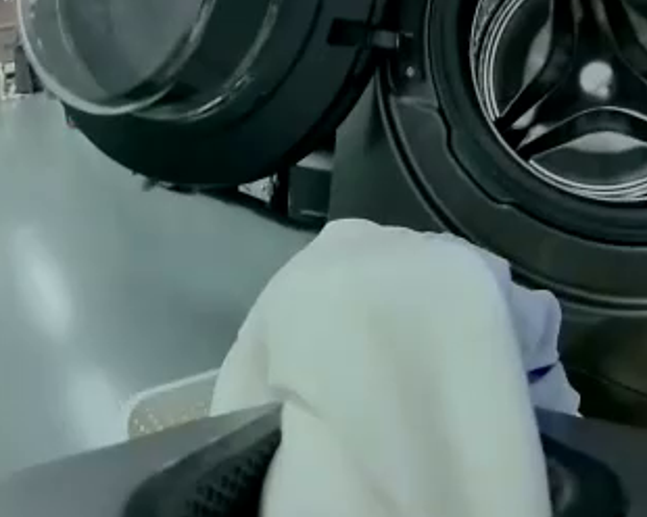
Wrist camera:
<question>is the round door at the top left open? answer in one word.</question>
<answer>yes</answer>
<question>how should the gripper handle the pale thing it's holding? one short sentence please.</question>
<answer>keep a firm grip on the fabric and don't let it trail on the floor or snag on the door.</answer>
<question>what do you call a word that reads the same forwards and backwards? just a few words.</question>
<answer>a palindrome</answer>
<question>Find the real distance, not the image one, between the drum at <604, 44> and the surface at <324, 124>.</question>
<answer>61.4 centimeters</answer>
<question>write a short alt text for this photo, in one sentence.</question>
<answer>a gripper holds white fabric in front of an open front-loading washer.</answer>
